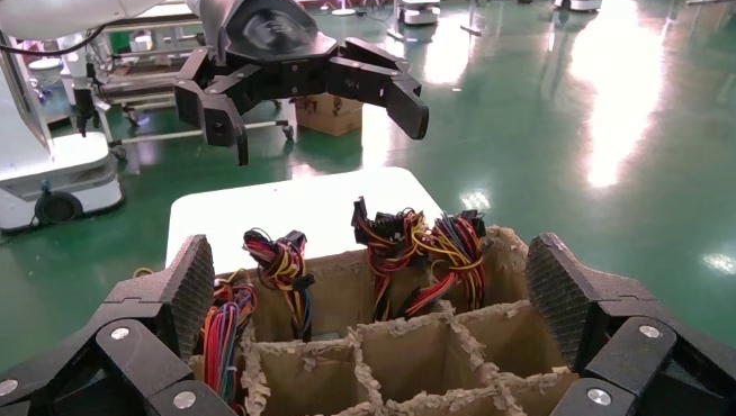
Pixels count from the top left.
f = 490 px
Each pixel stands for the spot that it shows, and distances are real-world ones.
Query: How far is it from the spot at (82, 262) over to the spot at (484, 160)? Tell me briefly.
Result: About 2.37 m apart.
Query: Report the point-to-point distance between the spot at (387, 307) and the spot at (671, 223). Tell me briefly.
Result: Approximately 2.53 m.
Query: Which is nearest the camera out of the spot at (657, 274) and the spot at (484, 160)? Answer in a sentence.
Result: The spot at (657, 274) is nearer.
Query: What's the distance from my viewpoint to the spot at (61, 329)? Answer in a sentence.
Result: The spot at (61, 329) sits about 1.93 m away.
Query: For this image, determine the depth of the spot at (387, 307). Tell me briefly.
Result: 0.51 m, roughly.
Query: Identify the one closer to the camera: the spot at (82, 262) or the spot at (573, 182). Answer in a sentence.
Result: I'd say the spot at (82, 262).
